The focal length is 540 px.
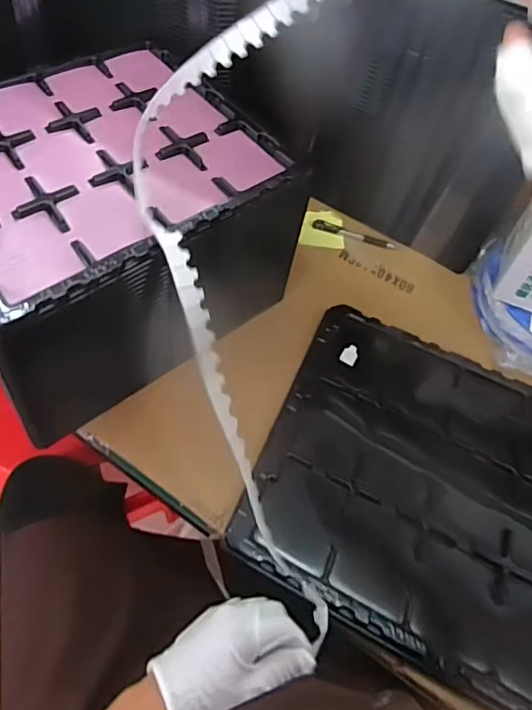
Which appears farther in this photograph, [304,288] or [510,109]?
[304,288]

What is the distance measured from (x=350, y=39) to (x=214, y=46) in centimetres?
22.7

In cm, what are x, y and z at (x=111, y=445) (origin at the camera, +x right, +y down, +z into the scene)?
(-18.1, 9.7, 66.4)

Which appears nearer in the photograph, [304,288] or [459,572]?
[459,572]

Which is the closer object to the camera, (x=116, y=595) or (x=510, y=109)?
(x=510, y=109)

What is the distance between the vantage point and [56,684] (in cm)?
59.9

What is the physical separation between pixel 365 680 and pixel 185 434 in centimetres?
28.6

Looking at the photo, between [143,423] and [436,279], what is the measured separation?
0.49 metres

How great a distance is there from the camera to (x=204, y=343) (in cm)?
50.7

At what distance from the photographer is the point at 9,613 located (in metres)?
0.66

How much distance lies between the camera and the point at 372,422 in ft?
2.30

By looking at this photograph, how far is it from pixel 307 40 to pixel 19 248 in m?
0.47

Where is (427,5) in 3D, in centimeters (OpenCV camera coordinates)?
(19.2, -40.5, 56.0)

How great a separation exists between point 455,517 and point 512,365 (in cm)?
23.6

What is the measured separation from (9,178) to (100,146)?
0.10 m

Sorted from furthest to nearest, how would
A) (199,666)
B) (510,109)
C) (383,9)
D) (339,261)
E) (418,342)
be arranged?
(339,261), (418,342), (383,9), (199,666), (510,109)

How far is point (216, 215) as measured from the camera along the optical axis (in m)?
0.53

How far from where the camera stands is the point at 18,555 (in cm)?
67.1

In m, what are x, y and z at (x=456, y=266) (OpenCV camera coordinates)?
(0.300, -0.146, 0.856)

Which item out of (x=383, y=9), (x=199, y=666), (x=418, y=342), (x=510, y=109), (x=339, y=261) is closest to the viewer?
(x=510, y=109)

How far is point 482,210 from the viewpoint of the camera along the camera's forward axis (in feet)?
2.49

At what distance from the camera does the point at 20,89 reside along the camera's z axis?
58.5cm

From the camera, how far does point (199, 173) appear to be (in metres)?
0.57
